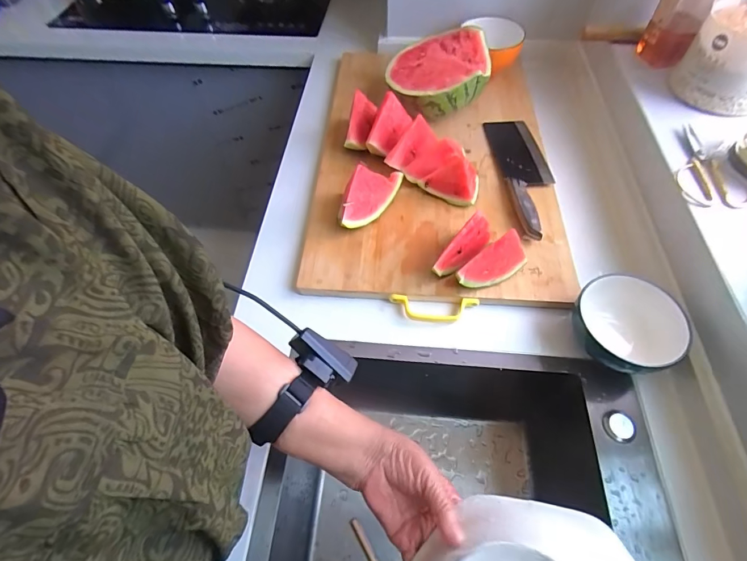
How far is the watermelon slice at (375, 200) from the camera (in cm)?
60.9
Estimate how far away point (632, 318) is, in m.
0.465
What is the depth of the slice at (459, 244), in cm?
53.5
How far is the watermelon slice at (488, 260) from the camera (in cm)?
53.0
